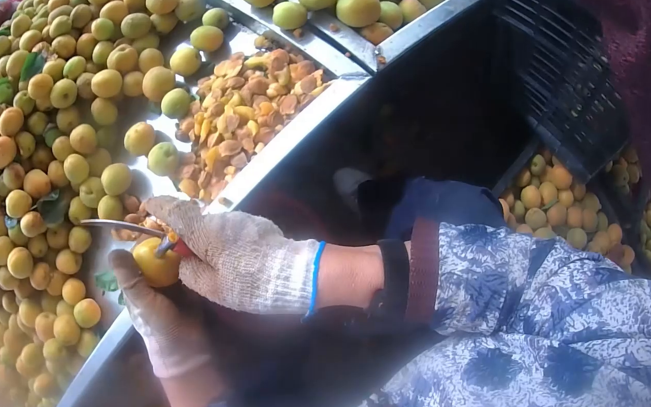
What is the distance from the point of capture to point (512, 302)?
0.211 meters

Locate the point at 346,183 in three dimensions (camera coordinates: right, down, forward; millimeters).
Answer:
(47, -45, 714)

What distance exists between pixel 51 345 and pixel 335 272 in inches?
17.93

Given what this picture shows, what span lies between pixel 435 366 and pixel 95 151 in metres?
0.502

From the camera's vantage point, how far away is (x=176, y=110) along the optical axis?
1.242 ft

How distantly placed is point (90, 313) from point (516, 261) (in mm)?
531

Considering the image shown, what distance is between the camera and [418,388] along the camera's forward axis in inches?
8.88

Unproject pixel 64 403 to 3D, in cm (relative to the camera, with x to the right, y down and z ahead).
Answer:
(-44.4, 32.5, 31.8)

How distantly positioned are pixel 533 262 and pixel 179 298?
1.043ft

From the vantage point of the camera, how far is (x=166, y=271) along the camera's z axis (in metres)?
0.246

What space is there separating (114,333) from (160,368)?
0.169m

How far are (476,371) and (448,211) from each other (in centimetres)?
14.7

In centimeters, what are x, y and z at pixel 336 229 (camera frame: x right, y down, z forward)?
(2.2, 5.5, 66.5)

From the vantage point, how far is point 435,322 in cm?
23.6

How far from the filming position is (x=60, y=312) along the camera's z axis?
0.350 m

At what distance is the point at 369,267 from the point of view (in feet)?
0.761

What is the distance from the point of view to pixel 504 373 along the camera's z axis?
17.9cm

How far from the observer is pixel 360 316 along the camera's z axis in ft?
0.872
